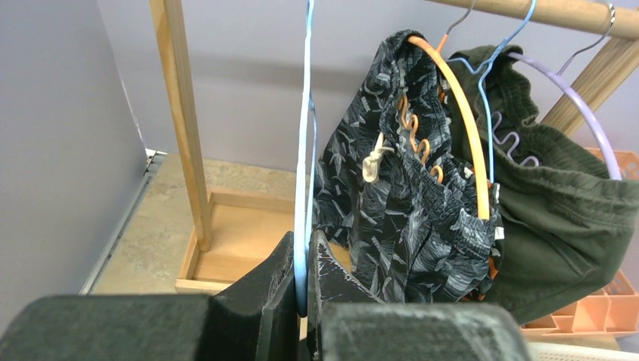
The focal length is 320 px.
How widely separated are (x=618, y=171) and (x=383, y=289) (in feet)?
0.96

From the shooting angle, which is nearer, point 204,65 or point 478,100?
point 478,100

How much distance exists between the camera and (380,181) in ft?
1.64

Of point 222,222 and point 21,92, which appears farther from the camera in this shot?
point 222,222

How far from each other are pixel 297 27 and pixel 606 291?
88.0 centimetres

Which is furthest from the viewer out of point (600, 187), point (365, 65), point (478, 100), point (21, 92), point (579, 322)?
point (579, 322)

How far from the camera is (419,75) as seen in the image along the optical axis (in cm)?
44.3

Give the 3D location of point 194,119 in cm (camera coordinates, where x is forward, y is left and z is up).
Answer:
(46.1, 18.6, 9.2)

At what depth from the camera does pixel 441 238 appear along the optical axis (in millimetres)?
334

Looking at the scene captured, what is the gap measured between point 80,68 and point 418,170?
58.0 cm

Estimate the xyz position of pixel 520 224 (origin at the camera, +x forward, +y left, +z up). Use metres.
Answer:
(0.421, -0.257, -0.054)

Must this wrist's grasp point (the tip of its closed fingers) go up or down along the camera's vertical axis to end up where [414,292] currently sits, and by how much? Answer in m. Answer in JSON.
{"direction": "down", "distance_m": 0.108}

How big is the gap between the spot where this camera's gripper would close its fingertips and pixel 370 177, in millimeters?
329

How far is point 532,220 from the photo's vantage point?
397mm

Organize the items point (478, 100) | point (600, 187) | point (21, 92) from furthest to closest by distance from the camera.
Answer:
1. point (21, 92)
2. point (478, 100)
3. point (600, 187)

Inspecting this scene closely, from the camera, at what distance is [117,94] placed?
672mm

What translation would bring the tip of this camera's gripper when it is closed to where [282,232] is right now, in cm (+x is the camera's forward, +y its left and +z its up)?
(60.0, 8.8, -8.8)

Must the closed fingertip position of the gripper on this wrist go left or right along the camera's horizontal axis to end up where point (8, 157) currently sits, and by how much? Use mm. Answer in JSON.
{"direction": "left", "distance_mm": 418}

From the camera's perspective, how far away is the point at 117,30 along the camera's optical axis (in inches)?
23.71

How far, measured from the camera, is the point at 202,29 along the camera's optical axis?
596mm

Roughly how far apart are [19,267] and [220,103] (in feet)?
1.47

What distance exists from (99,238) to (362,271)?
0.55 metres

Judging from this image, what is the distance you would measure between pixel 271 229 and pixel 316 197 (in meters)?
0.13

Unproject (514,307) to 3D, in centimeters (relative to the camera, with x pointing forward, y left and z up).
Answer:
(44.0, -26.1, -17.0)

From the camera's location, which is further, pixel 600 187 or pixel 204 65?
pixel 204 65

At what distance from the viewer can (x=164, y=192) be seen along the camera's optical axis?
0.77m

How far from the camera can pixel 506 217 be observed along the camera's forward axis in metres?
0.43
